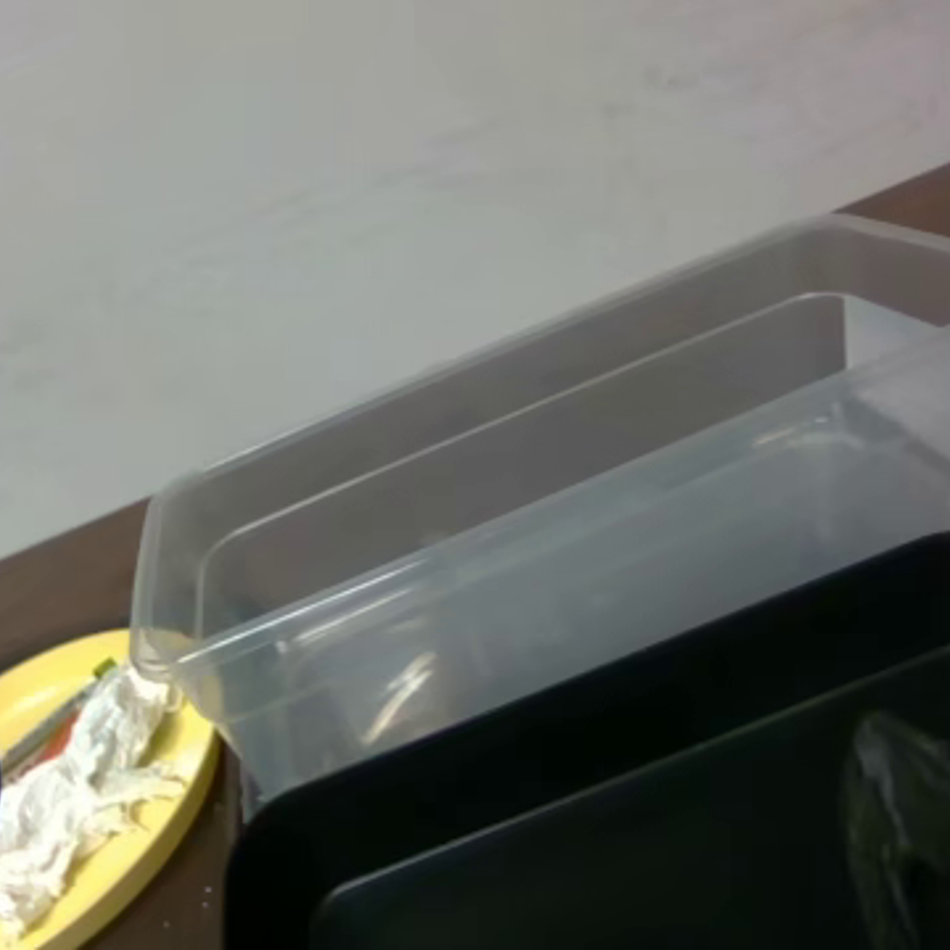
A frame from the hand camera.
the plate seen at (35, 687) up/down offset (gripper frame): 21.1 cm down
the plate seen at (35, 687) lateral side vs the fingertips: Left
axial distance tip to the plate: 27.8 cm
